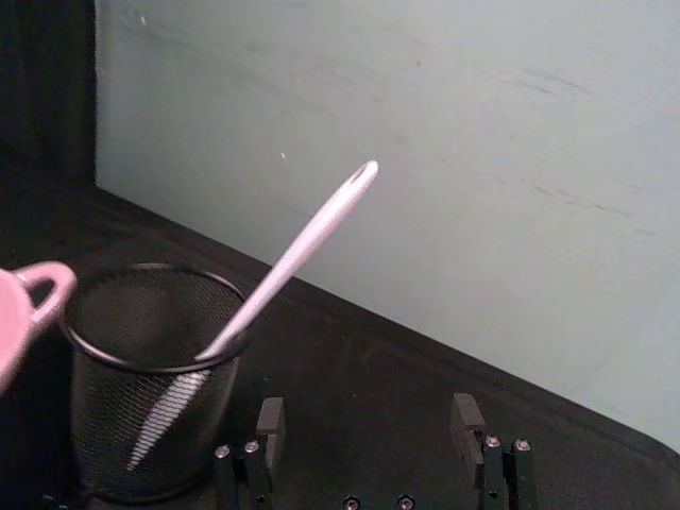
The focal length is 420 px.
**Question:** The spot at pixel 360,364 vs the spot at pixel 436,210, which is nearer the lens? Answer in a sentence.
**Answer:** Pretty sure it's the spot at pixel 360,364.

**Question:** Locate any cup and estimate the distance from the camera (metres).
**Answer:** 150,394, 0.19 metres

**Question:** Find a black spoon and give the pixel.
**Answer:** There isn't a black spoon in this view.

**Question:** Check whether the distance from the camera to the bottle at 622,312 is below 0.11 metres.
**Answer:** I can't spot any bottle.

